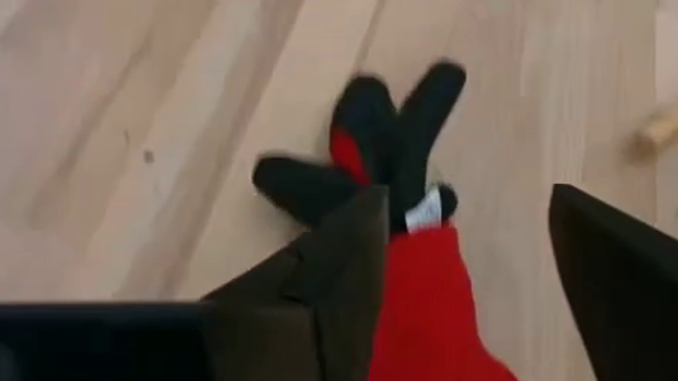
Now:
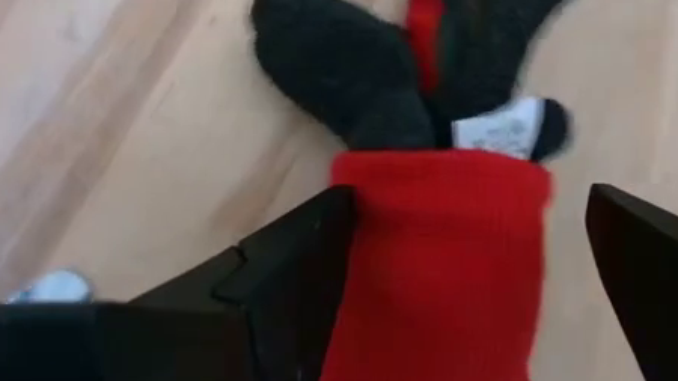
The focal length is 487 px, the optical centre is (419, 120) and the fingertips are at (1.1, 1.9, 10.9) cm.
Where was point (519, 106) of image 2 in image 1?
[430, 195]
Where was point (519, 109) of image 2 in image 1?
[430, 196]
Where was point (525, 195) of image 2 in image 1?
[445, 244]
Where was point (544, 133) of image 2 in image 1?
[443, 206]
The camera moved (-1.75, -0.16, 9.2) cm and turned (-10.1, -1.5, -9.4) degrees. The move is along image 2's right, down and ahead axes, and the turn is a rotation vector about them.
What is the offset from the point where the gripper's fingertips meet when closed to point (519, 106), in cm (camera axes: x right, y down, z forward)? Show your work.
Match in image 1: (430, 195)
Lens distortion: small
With the camera's turn undone = (430, 195) rotated by (10.1, 1.5, 9.4) degrees = (437, 111)
Shift in x = 437 - 519 = -82 px
Pixels from centre = 437 - 419 = 18 px
Depth = (focal length · move right - pixels from centre · move ahead) / shift = (487 · (-1.75) - 18 · 9.2) / (-82) = (-852.25 - 165.6) / (-82) = -1017.85 / (-82) = 12.4 cm
Right of the camera = (x - centre x) · depth / focal length = (519 - 419) · 12.4 / 487 = 2.5 cm
Down from the camera = (y - centre y) · depth / focal length = (106 - 120) · 12.4 / 487 = -0.4 cm
Offset = (right, down, depth) - fingertips = (2.5, -0.4, 12.4) - (1.1, 1.9, 10.9) = (1.4, -2.3, 1.5) cm
Is that point where the fingertips would close? no
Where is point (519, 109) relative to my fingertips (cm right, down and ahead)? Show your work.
Match in image 1: (430, 196)
Lens distortion: small
With the camera's turn undone = (430, 196) rotated by (10.1, 1.5, 9.4) degrees = (437, 112)
Shift in x = 437 - 519 = -82 px
Pixels from centre = 437 - 419 = 18 px
Depth = (focal length · move right - pixels from centre · move ahead) / shift = (487 · (-1.75) - 18 · 9.2) / (-82) = (-852.25 - 165.6) / (-82) = -1017.85 / (-82) = 12.4 cm
Right of the camera = (x - centre x) · depth / focal length = (519 - 419) · 12.4 / 487 = 2.5 cm
Down from the camera = (y - centre y) · depth / focal length = (109 - 120) · 12.4 / 487 = -0.3 cm
Offset = (right, down, depth) - fingertips = (2.5, -0.3, 12.4) - (1.1, 1.9, 10.9) = (1.4, -2.2, 1.5) cm
Is that point where the fingertips would close? no
